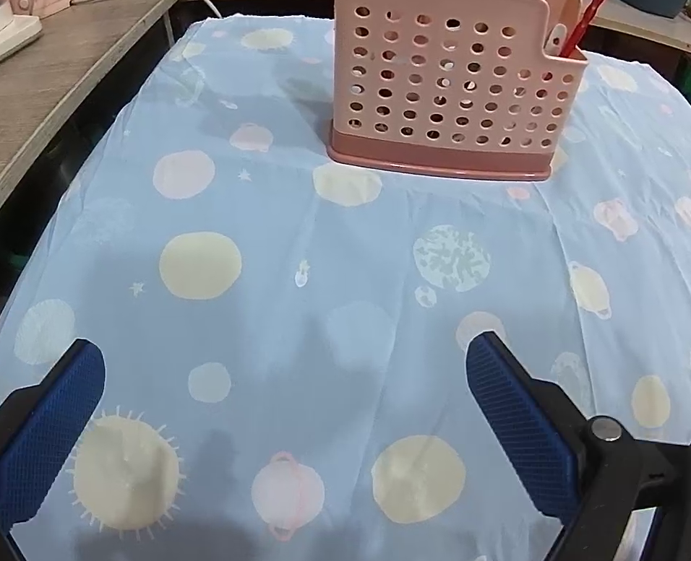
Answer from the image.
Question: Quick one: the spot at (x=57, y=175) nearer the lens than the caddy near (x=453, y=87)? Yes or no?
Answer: no

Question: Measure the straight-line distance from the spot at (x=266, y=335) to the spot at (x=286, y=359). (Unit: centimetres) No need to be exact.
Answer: 2 cm

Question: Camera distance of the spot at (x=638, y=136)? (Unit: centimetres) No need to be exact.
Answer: 38 cm

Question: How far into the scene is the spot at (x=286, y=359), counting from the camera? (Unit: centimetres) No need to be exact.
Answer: 24 cm

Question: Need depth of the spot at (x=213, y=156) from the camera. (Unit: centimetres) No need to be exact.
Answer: 32 cm

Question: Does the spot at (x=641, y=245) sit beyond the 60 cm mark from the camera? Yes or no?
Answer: no

